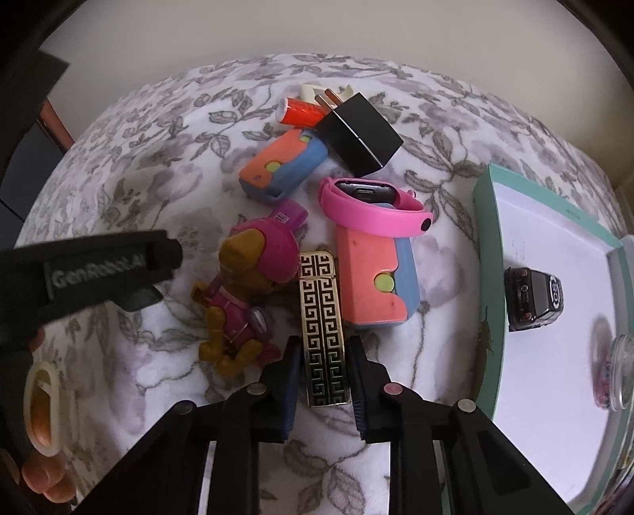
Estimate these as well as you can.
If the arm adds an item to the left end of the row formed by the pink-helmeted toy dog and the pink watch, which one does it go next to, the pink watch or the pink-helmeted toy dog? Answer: the pink-helmeted toy dog
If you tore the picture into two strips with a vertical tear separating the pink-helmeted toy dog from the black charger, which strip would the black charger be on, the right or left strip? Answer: right
